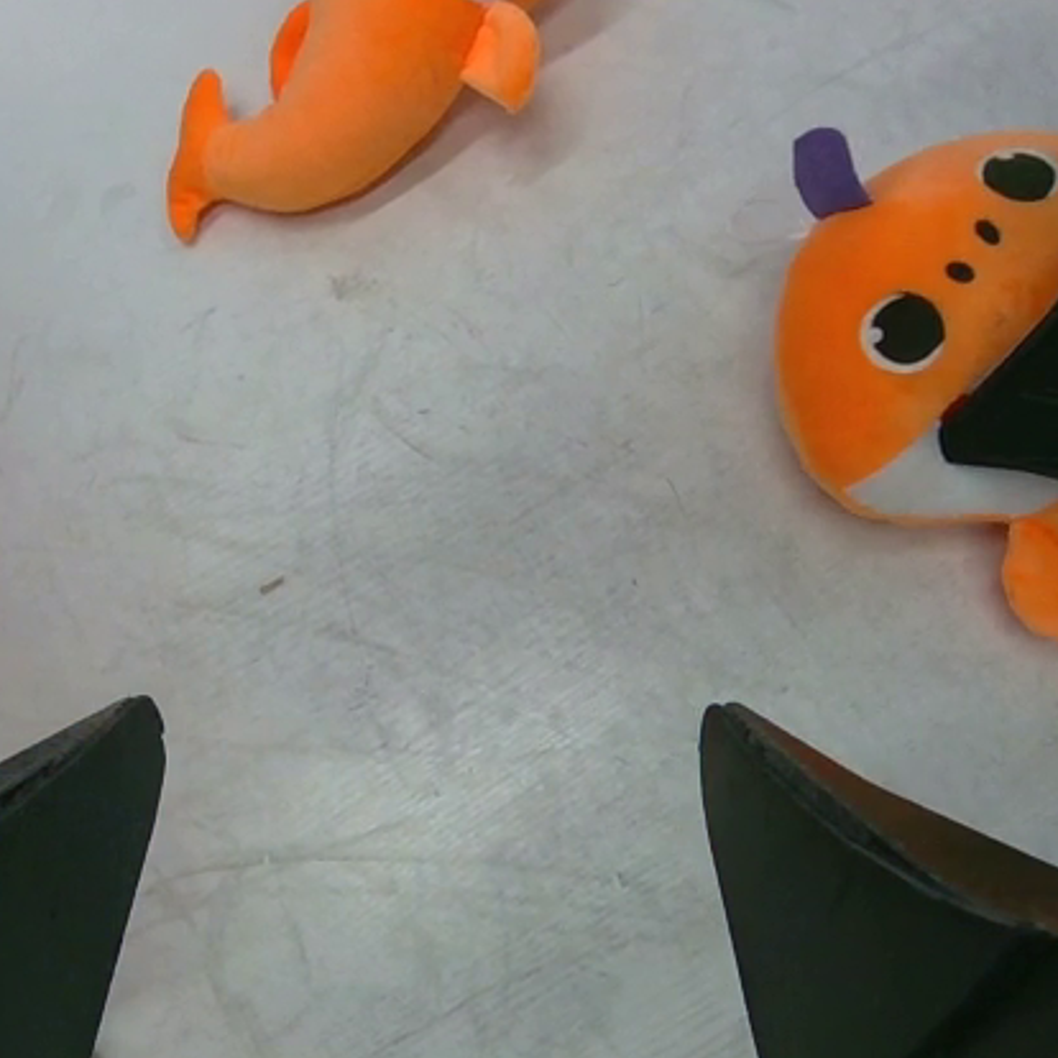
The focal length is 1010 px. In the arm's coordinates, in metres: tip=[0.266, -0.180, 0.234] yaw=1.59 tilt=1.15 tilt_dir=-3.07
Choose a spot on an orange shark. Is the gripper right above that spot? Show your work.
Orange shark: pixel (928, 264)
Where the gripper would land: (535, 814)
Gap right in the image ≈ 0.129 m
Gap up in the image ≈ 0.163 m
Image right, in the arm's axes = (cos(yaw), sin(yaw)) = (cos(1.59), sin(1.59)) = (-0.019, 1.000)
Image up, in the arm's axes = (-sin(yaw), cos(yaw)) = (-1.000, -0.019)
Move = gap right × image right + gap up × image up = 0.129 × (-0.019, 1.000) + 0.163 × (-1.000, -0.019) = (-0.165, 0.126) m
Target = tip + move = (0.266, -0.180) + (-0.165, 0.126) = (0.101, -0.054) m
Distance to move = √((-0.165)² + 0.126²) = 0.208 m
Lined up (within 0.02 m)? 0.208 ≥ 0.02, so no
